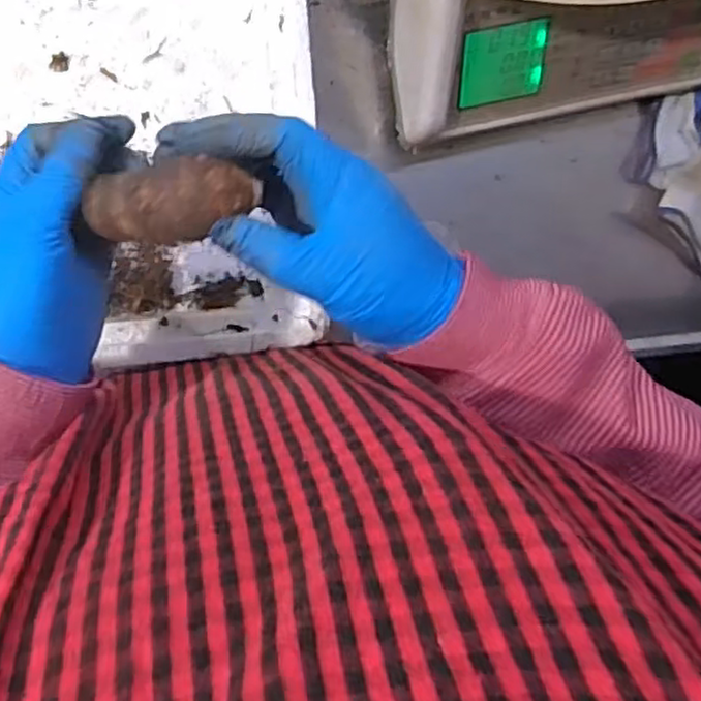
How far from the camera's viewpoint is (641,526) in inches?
9.96

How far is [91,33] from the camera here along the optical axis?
0.406 meters

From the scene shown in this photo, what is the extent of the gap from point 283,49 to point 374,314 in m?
0.211

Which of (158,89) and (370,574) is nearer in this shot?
(370,574)

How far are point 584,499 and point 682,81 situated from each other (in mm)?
402

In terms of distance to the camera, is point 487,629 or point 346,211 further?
point 346,211

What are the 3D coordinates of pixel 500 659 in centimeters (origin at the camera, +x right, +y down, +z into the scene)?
(3.1, 6.6, 19.5)

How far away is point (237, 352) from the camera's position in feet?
1.416

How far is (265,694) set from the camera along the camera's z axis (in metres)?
0.181

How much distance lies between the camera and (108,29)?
410 mm

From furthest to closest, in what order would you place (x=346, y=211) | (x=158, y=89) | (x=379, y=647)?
(x=158, y=89) → (x=346, y=211) → (x=379, y=647)

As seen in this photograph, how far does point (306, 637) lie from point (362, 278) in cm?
14.8

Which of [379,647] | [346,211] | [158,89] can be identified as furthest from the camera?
[158,89]

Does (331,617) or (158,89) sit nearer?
(331,617)

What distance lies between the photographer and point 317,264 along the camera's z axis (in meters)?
0.294

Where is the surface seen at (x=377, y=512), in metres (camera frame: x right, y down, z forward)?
(0.005, 0.042, 0.224)

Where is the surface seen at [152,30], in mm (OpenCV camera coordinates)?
(-125, -204, 420)

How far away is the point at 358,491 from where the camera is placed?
9.21 inches

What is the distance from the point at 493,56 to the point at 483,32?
0.061ft

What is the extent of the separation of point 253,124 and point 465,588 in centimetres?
17.8

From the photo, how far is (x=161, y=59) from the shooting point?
0.425 metres

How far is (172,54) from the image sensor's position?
0.428 meters

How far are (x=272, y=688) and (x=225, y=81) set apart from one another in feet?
1.186
